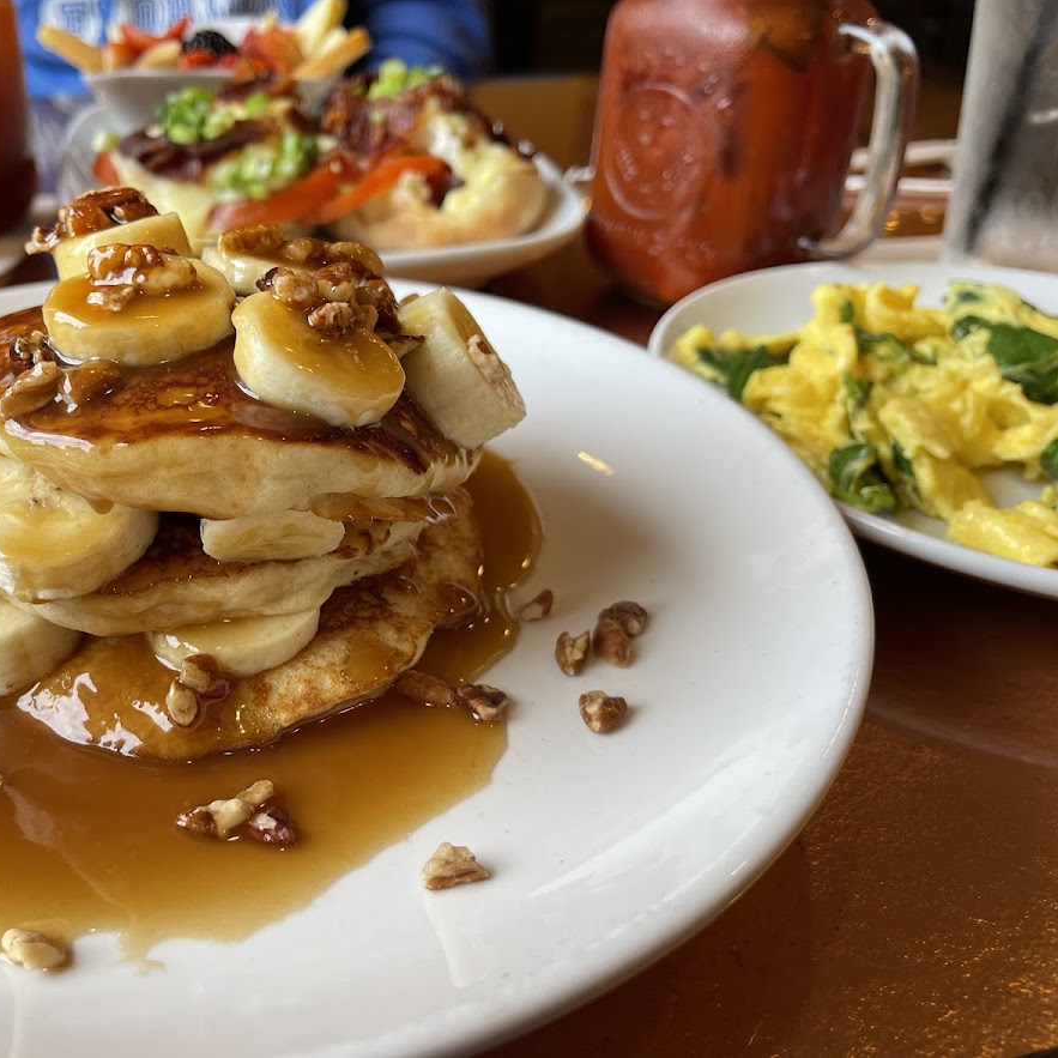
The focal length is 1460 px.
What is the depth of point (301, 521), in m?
0.27
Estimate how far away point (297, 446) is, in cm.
25.3
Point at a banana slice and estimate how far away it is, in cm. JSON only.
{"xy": [44, 532], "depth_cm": 26.3}
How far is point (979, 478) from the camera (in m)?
0.34
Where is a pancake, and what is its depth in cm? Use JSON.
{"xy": [168, 434], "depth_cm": 25.1}
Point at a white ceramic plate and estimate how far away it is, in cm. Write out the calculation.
Location: (397, 260)
Opposite edges: (65, 147), (564, 243)
Span in the image = √((564 - 65)² + (243 - 147)²) = 508 px
True span ≈ 15.8 cm
Depth = focal length × true span / span in the image = 1460 × 15.8 / 508 = 45.4 cm
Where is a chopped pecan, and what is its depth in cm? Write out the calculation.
Location: (91, 216)
Opposite edges: (25, 243), (145, 197)
Span in the image = √((145 - 25)² + (243 - 197)²) = 129 px
True span ≈ 2.6 cm
Depth = focal length × true span / span in the image = 1460 × 2.6 / 129 = 29.4 cm
